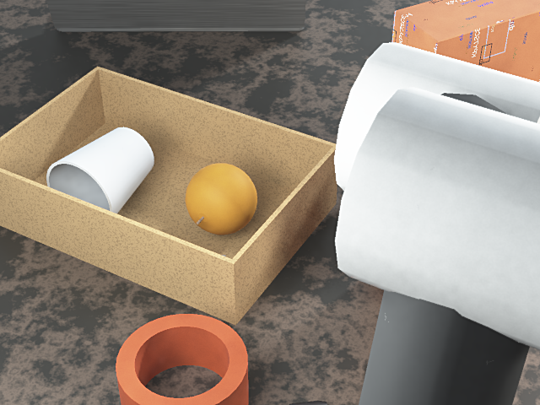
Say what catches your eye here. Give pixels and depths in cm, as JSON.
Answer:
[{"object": "cup", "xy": [108, 166], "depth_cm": 94.0}]

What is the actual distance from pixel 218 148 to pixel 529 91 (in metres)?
0.583

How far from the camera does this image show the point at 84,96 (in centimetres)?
106.8

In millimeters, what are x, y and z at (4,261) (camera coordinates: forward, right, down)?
(942, -257, 58)

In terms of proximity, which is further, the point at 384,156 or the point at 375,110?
the point at 375,110

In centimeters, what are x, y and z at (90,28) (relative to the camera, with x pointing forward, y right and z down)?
(128.4, -23.7, -23.0)

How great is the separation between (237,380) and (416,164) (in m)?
0.416

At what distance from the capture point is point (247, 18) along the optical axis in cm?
126.7

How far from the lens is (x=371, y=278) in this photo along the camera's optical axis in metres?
0.414

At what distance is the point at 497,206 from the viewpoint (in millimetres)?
372

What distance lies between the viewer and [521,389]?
817 millimetres

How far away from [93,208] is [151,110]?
0.212 m

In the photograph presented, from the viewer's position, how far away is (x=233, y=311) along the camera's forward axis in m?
0.866

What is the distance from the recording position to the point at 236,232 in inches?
38.20

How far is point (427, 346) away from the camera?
1.348 ft

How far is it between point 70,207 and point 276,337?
0.227 m

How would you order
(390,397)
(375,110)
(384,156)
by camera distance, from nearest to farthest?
(384,156) → (390,397) → (375,110)

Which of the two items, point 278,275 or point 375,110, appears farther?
point 278,275
